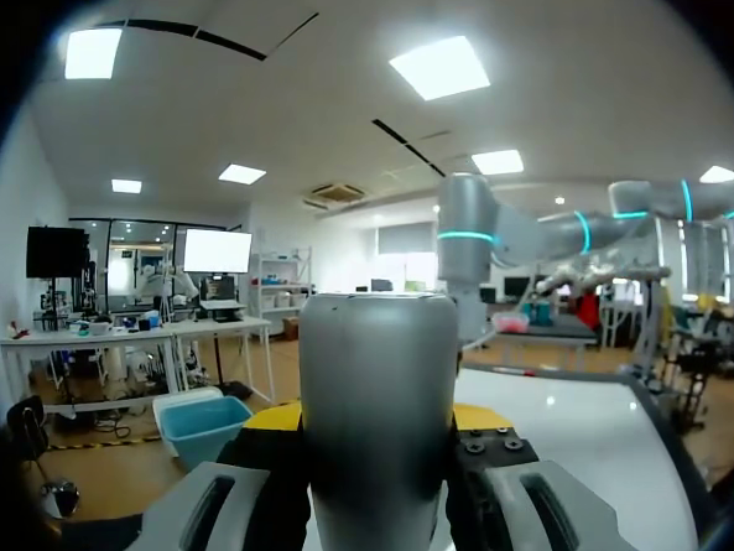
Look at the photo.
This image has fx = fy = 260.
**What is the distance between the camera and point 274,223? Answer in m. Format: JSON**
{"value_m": 4.99}

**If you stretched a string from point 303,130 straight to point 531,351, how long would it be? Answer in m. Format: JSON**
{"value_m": 4.03}

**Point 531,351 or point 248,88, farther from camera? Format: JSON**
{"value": "point 531,351"}

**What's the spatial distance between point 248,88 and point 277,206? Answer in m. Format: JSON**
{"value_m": 3.51}

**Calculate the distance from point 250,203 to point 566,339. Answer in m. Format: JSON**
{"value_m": 5.21}

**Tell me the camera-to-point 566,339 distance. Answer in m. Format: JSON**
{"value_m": 1.17}

